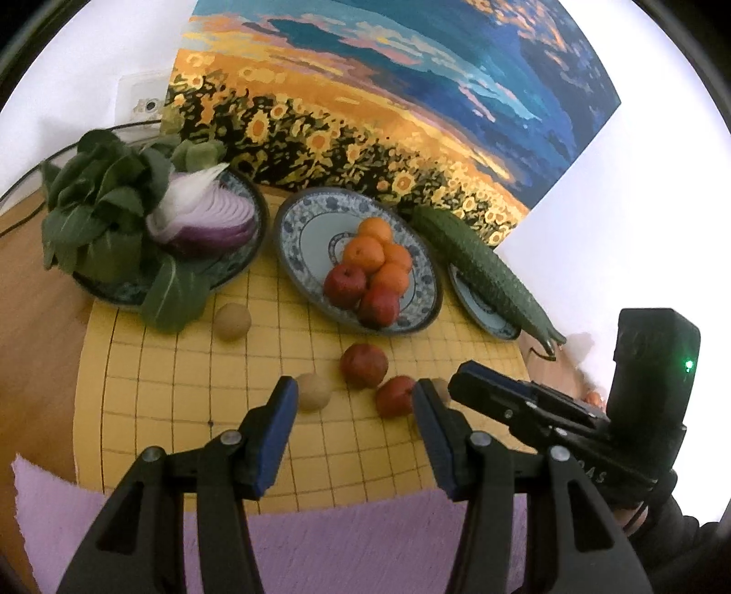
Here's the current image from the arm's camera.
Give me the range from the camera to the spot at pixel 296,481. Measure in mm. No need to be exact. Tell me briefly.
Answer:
146 millimeters, roughly.
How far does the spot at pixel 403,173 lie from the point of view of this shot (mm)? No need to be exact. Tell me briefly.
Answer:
The camera is 290 millimeters from the spot at pixel 403,173.
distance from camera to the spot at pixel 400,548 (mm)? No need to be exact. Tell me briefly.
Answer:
That's 138 millimeters.
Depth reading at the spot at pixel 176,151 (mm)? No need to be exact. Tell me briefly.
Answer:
The spot at pixel 176,151 sits about 174 millimeters away.
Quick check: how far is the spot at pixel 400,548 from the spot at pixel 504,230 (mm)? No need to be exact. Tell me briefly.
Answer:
I get 436 millimeters.
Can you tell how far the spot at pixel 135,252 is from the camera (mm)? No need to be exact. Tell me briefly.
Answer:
That's 115 millimeters.
